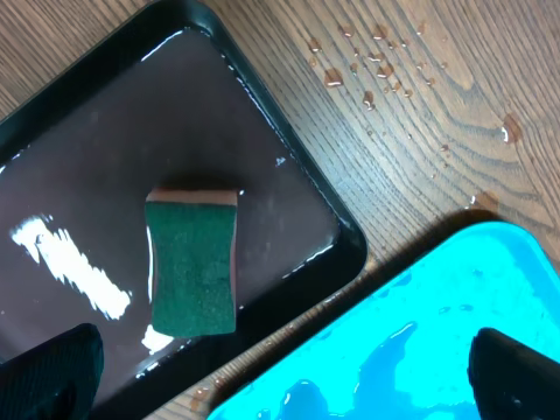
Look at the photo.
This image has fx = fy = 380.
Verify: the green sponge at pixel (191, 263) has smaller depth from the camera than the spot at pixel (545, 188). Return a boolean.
True
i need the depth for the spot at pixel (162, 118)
Roughly 23.5 centimeters
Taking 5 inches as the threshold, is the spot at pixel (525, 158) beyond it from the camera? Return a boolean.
True
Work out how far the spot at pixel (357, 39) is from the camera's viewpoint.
Roughly 23.5 centimeters
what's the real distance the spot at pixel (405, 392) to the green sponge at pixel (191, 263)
Roughly 21.4 centimeters
